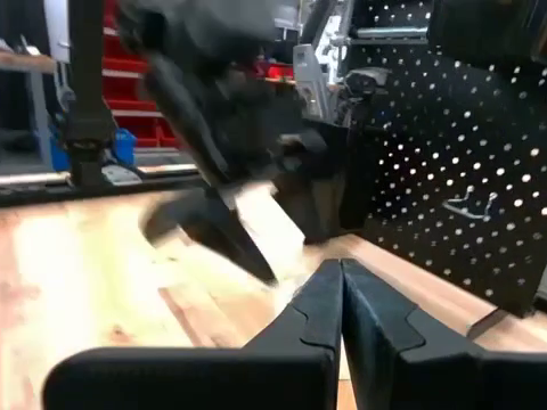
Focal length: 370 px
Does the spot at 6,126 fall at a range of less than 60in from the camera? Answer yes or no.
no
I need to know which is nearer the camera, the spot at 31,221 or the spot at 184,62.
spot at 184,62
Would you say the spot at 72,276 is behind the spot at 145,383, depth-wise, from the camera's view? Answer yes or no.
yes
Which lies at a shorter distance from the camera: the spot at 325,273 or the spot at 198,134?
spot at 325,273
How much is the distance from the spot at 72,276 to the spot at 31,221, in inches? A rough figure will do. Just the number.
8
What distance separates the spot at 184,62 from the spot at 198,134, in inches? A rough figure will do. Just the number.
2
